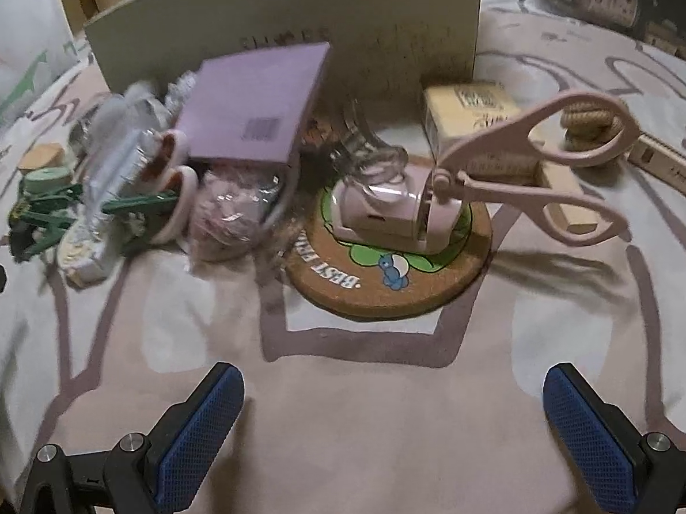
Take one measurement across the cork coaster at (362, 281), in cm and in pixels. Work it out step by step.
Physical size ~ 8.0 cm
Edge pixels: (294, 248), (482, 266)
Size in the image = sqrt((482 - 294)**2 + (266 - 248)**2) = 189 px
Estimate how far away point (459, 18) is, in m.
0.169
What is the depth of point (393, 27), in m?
0.178
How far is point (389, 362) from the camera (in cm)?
12.3
